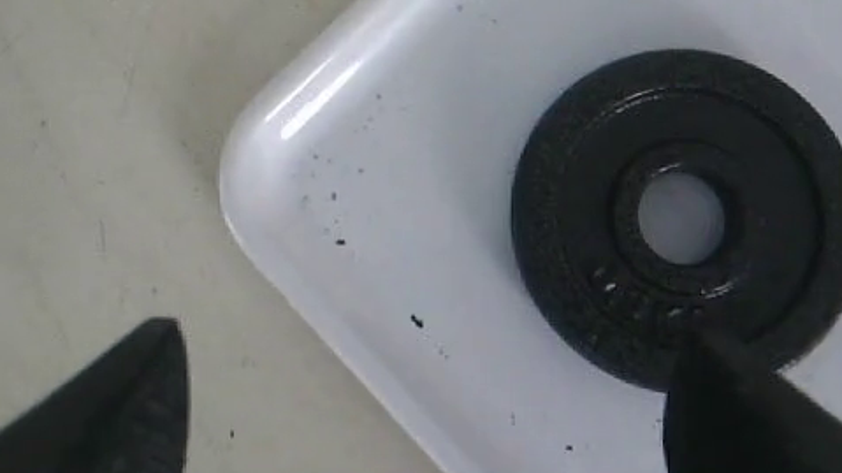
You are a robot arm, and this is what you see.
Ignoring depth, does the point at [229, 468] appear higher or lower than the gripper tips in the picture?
The point at [229, 468] is lower in the picture.

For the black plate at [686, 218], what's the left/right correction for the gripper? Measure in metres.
Estimate: 0.070 m to the right.

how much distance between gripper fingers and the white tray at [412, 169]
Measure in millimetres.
130 mm from the fingertips.

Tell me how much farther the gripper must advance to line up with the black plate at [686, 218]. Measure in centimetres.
Looks like 11.8 cm.

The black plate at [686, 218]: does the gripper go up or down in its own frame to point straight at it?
The gripper should go down.

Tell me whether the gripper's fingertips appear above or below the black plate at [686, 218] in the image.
In the image, the gripper's fingertips are below the black plate at [686, 218].

